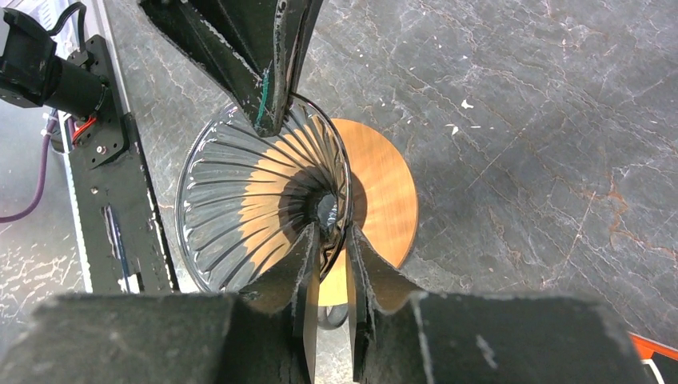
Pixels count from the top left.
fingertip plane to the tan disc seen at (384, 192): 2 inches.
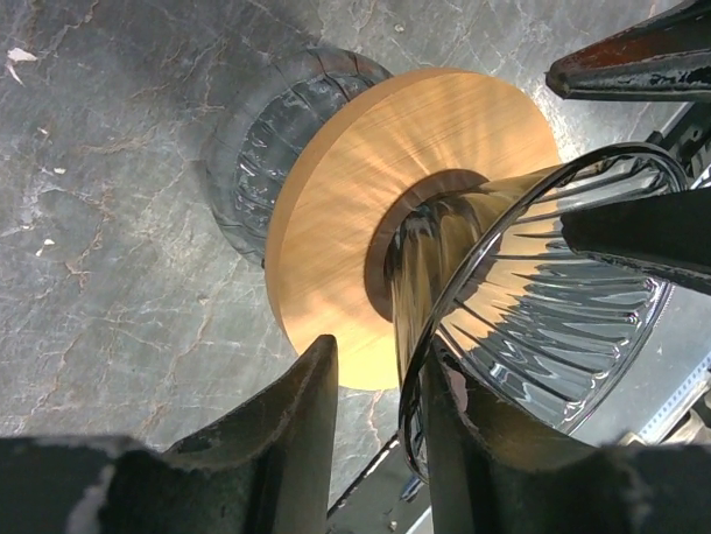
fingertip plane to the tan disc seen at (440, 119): 2 inches.
